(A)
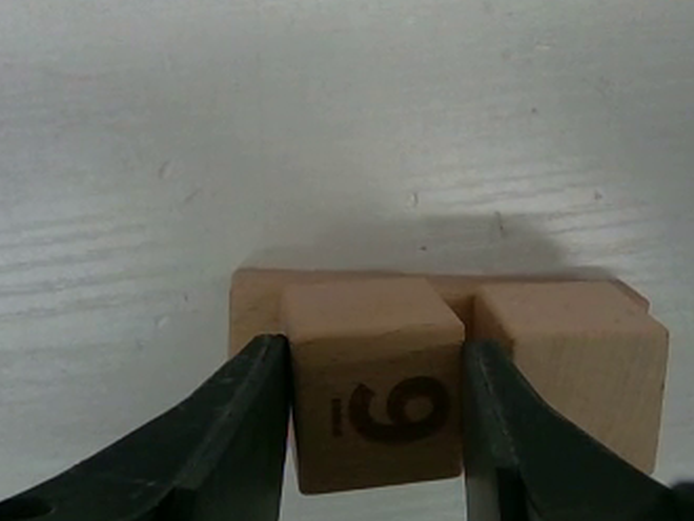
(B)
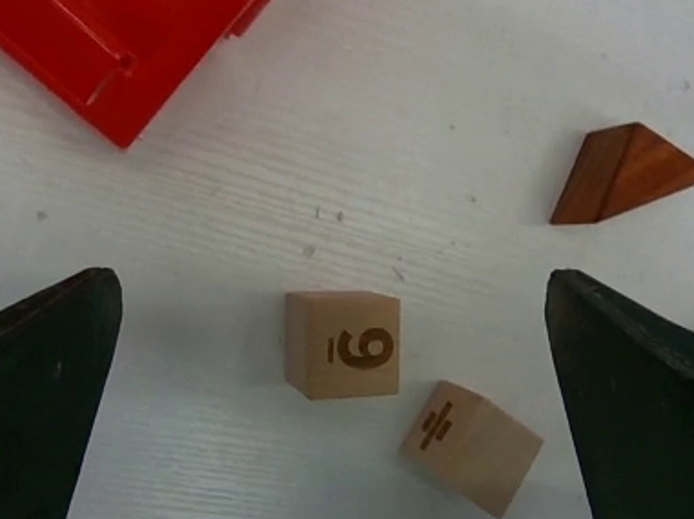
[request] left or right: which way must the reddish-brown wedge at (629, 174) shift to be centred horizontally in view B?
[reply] left
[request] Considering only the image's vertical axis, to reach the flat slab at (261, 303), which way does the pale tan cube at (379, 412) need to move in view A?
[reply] up
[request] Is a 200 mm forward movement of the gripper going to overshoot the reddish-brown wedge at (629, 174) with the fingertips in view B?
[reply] Yes
